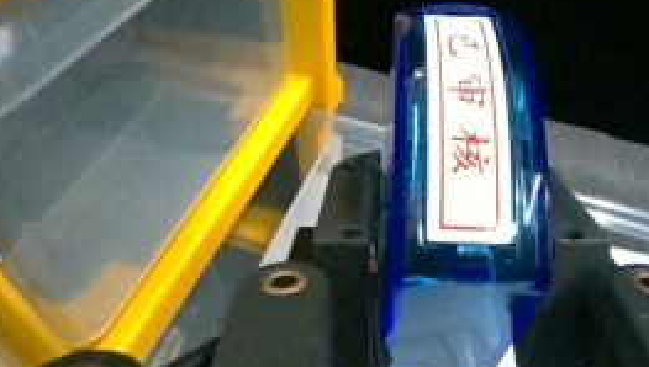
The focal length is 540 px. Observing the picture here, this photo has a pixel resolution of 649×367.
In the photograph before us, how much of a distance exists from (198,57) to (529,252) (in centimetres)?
10.3

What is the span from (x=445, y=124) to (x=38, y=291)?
3.19 inches

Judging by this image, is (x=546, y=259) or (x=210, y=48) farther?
(x=210, y=48)

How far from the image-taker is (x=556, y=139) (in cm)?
128.9

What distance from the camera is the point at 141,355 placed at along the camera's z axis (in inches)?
5.40

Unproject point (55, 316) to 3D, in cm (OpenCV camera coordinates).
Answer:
(-5.2, 2.6, 11.1)

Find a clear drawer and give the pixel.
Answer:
(97,153)

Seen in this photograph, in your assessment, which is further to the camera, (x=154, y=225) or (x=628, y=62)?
(x=628, y=62)

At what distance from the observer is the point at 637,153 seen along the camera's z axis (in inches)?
49.98

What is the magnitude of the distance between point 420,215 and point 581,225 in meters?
0.025

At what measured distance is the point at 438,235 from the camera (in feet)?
0.241

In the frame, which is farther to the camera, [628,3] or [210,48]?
[628,3]

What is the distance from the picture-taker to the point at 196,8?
0.139 m

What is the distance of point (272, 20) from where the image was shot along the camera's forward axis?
17.6 cm

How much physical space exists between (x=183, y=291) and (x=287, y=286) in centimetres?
8.1

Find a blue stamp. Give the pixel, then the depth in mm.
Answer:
(462,181), 75 mm

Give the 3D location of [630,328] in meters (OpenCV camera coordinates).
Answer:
(0.037, 0.018, 0.061)

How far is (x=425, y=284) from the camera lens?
7.4cm

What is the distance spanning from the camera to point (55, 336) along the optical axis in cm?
11.2
